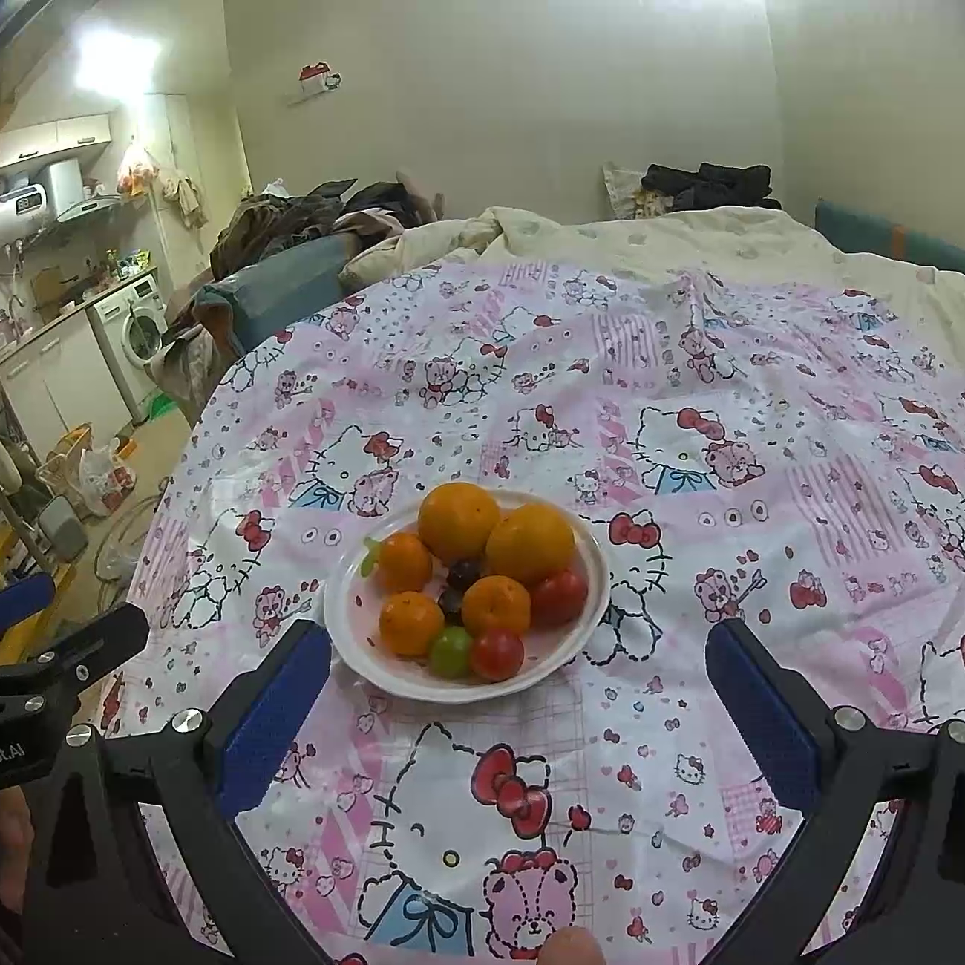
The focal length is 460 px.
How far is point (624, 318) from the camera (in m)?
0.561
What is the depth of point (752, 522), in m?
0.320
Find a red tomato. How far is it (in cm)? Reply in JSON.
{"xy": [496, 655], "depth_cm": 24.7}
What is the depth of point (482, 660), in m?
0.247
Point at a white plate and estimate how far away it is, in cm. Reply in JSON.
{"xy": [352, 601], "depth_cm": 30.6}
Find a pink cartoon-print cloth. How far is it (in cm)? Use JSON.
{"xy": [768, 457], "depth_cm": 35.3}
